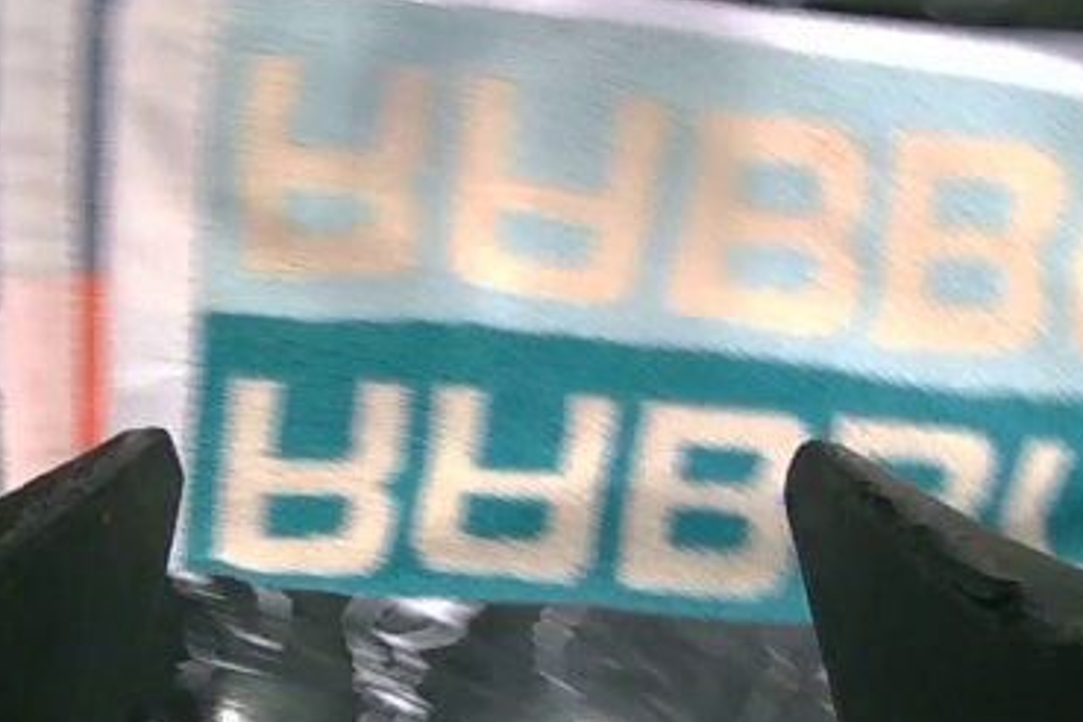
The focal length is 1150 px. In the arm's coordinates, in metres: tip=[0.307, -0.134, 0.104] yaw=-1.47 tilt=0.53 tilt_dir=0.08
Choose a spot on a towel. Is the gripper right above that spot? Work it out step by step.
Towel: at (488, 274)
Spot straight below the gripper: (482, 280)
Error right in the image ≈ 0.001 m
Error up in the image ≈ 0.001 m
Image right, in the arm's axes = (cos(yaw), sin(yaw)) = (cos(-1.47), sin(-1.47)) = (0.101, -0.995)
Image up, in the arm's axes = (-sin(yaw), cos(yaw)) = (0.995, 0.101)
Move = error right * image right + error up * image up = 0.001 * (0.101, -0.995) + 0.001 * (0.995, 0.101) = (0.001, -0.001) m
Target = tip + move = (0.307, -0.134) + (0.001, -0.001) = (0.308, -0.135) m
Distance to move = sqrt(0.001^2 + (-0.001)^2) = 0.001 m
Lined up (within 0.02 m)? 0.001 < 0.02, so yes
